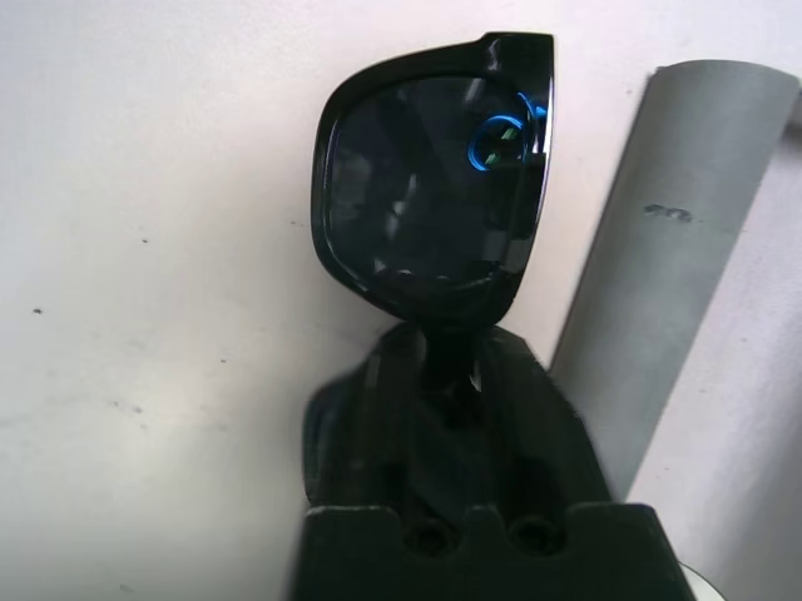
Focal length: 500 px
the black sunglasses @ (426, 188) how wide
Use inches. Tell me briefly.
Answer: The real-world width of the black sunglasses @ (426, 188) is close to 2.1 in.
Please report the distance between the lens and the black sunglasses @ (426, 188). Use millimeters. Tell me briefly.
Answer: The z-distance from the camera to the black sunglasses @ (426, 188) is 112 mm.
